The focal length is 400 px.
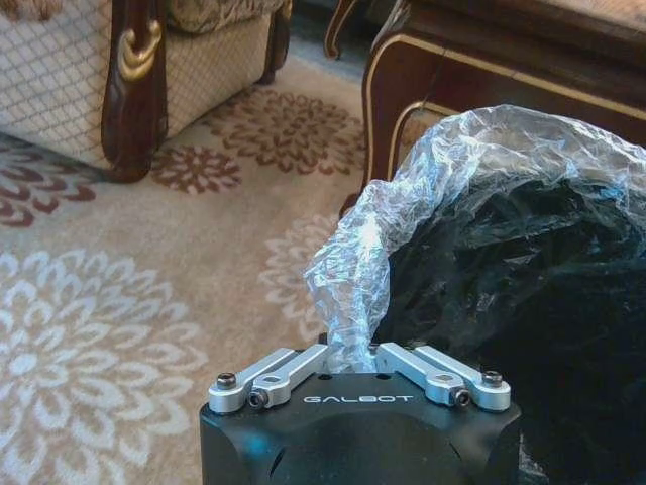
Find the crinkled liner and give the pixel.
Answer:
(444, 193)

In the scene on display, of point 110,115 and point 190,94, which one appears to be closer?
point 110,115

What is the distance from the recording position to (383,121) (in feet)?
2.538

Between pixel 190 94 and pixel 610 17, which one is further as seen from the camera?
pixel 190 94

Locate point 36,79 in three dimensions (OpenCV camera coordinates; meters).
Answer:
(-0.514, -0.301, 0.705)

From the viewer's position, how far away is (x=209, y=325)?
0.643m

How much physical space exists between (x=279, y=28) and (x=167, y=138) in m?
0.706

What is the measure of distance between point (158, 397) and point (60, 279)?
0.905 feet

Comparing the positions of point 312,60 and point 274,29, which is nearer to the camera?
point 274,29

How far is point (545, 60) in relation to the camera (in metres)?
0.635

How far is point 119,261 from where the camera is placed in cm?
70.1

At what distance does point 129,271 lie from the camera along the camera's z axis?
2.258ft

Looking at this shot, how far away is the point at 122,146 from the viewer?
2.548ft

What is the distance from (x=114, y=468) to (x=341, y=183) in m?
0.810

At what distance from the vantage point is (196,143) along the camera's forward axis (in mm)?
1063

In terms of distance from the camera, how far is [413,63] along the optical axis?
69.4cm

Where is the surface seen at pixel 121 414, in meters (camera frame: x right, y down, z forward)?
(-0.262, 0.215, 0.510)

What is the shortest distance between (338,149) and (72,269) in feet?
2.685
